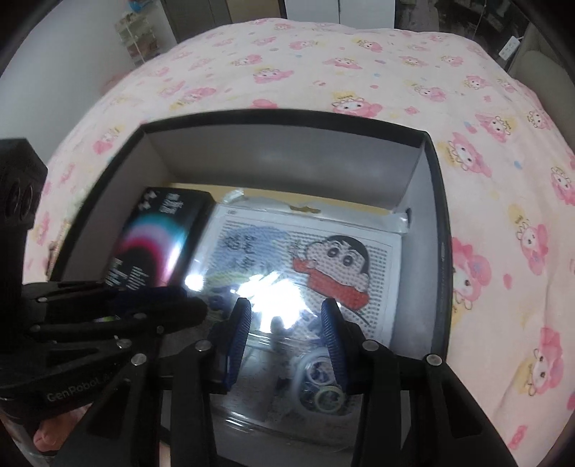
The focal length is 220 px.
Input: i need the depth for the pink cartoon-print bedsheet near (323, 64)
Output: The camera is 361 millimeters from the pink cartoon-print bedsheet near (323, 64).
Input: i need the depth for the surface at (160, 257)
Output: The camera is 183 millimeters from the surface at (160, 257).
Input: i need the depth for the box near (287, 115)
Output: The camera is 156 millimeters from the box near (287, 115).
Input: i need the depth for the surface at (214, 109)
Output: The camera is 319 millimeters from the surface at (214, 109).
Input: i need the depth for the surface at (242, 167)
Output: The camera is 224 millimeters from the surface at (242, 167).
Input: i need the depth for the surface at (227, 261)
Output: The camera is 176 millimeters from the surface at (227, 261).
